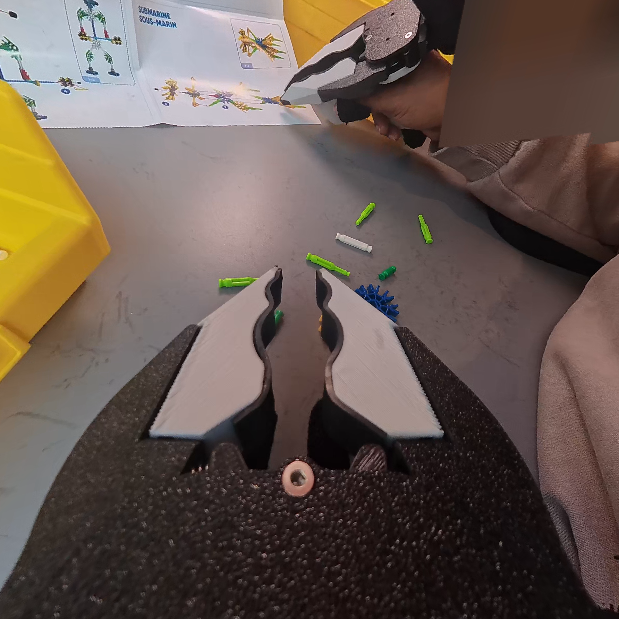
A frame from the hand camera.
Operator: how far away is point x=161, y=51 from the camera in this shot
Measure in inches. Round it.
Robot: about 11 inches
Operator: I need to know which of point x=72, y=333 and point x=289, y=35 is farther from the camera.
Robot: point x=289, y=35
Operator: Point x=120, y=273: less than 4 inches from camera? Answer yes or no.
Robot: no
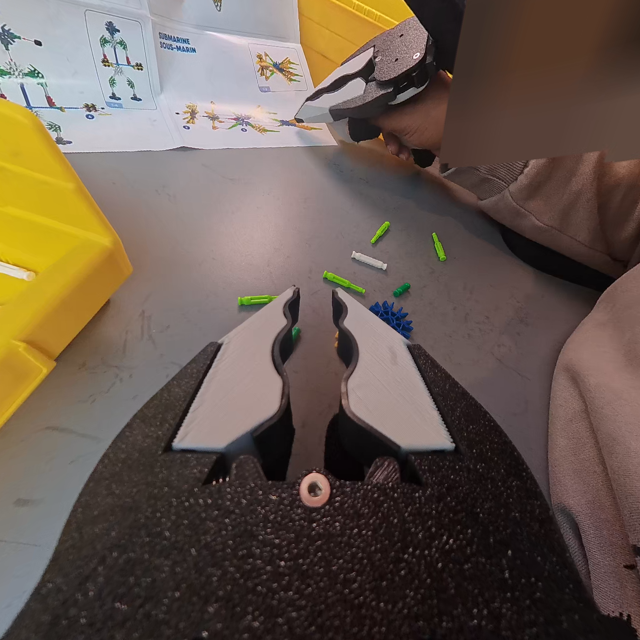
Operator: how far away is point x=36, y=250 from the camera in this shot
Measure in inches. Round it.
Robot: about 6 inches
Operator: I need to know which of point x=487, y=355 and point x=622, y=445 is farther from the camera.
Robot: point x=487, y=355
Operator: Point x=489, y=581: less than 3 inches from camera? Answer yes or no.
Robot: yes
